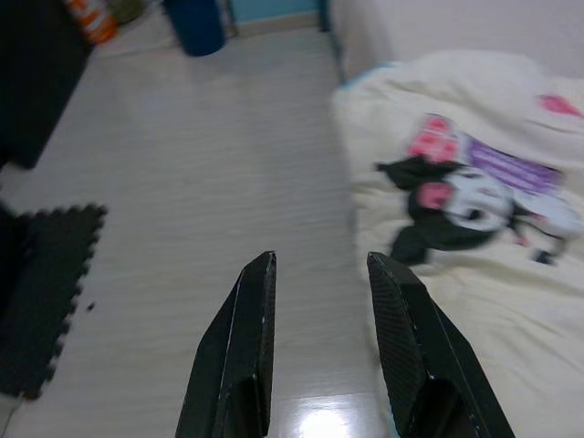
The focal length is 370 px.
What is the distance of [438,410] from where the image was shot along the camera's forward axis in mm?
70

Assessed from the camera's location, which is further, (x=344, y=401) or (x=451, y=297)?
(x=344, y=401)

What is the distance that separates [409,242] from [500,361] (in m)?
0.150

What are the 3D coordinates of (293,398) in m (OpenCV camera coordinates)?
(0.007, 0.376, 0.785)

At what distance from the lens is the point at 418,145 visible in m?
0.491

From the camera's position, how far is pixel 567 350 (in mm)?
333

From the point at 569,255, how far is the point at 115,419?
0.875m

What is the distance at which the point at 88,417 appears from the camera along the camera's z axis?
819 millimetres

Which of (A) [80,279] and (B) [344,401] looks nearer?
(B) [344,401]

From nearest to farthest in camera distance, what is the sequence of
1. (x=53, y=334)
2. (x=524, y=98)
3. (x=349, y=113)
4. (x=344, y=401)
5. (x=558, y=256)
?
(x=558, y=256) → (x=524, y=98) → (x=349, y=113) → (x=344, y=401) → (x=53, y=334)

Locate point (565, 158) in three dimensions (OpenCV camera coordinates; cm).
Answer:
(31.4, -6.7, 43.0)

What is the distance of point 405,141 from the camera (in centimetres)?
50.3

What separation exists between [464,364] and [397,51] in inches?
26.88

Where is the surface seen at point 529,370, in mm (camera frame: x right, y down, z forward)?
(211, 134, 333)

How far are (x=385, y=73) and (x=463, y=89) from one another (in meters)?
0.121

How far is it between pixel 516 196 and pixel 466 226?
0.064m

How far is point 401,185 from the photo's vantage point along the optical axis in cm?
47.8

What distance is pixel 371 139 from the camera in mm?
541

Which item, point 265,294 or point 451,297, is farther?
point 451,297

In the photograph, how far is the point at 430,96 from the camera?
21.07 inches

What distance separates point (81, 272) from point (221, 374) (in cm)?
115.7

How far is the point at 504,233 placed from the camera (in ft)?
1.301

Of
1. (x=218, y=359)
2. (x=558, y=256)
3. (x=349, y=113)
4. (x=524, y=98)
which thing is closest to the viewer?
(x=218, y=359)
